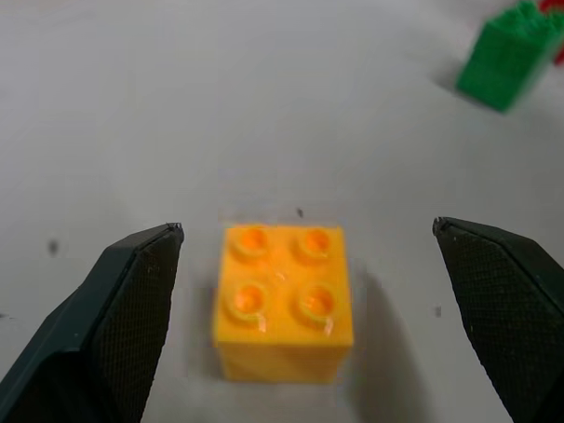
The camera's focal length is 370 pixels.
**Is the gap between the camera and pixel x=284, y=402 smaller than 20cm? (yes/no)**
Yes

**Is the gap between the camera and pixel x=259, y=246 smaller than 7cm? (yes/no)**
No

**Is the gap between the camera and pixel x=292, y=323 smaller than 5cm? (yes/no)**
No

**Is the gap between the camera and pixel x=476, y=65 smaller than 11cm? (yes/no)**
No

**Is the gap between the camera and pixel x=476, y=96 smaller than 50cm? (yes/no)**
Yes

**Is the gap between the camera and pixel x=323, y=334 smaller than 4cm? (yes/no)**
No

